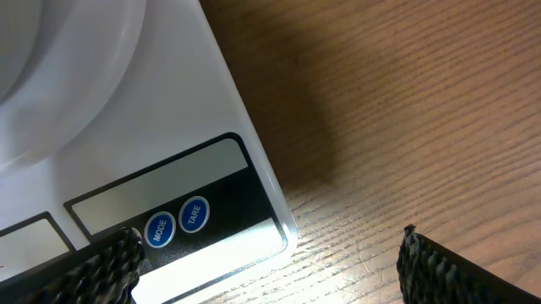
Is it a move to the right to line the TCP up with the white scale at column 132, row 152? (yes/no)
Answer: no
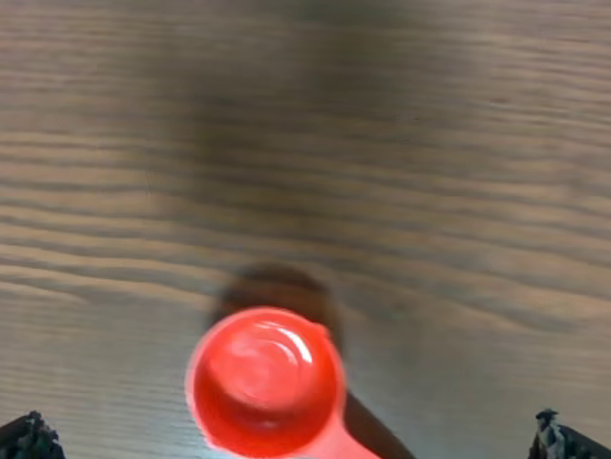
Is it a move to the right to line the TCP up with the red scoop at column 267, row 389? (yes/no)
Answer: no
